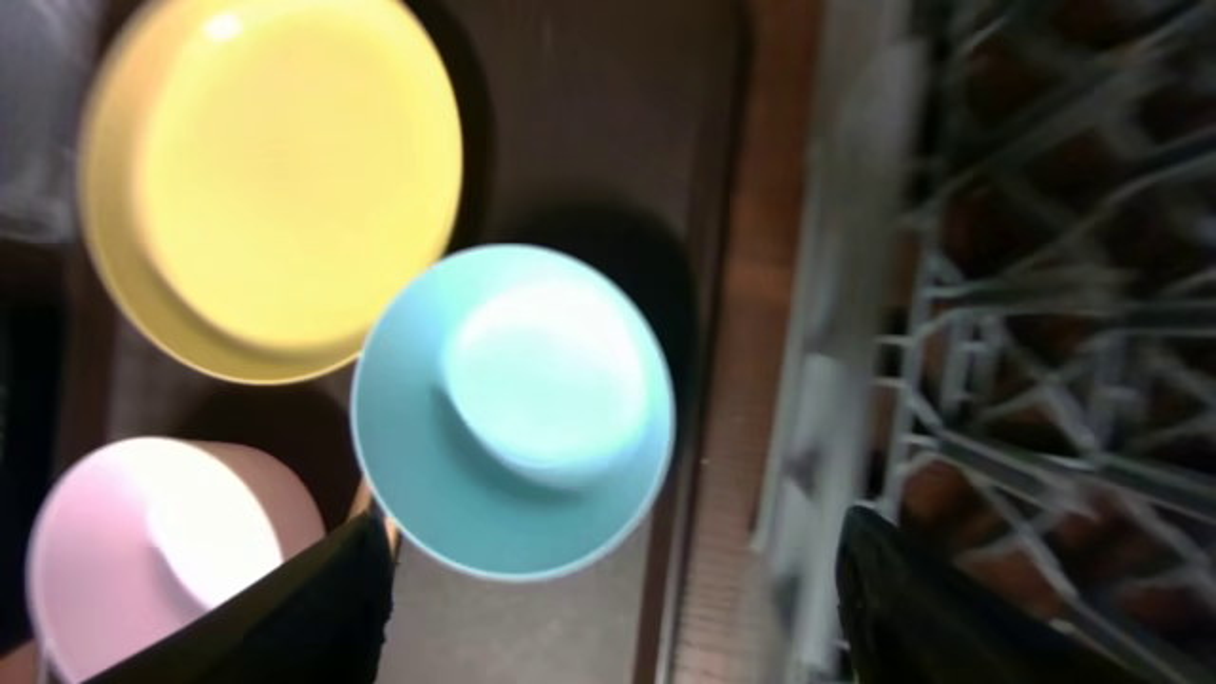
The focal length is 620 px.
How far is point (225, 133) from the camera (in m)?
0.284
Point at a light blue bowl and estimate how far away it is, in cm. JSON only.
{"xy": [517, 531], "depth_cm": 24.0}
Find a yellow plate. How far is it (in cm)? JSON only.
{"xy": [272, 132], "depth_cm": 28.0}
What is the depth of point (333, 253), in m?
0.276
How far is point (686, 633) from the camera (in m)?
0.256
